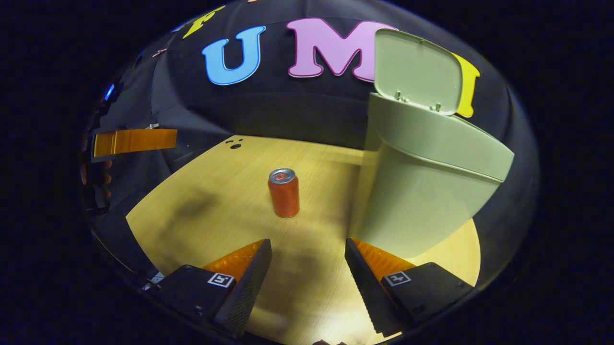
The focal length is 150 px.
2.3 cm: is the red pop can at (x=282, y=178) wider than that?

yes

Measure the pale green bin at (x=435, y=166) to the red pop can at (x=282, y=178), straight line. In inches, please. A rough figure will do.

Straight line: 10 in.

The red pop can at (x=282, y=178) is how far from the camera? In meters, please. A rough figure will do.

It's roughly 0.30 m from the lens.

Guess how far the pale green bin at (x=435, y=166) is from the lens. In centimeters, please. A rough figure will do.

It's about 10 cm away.

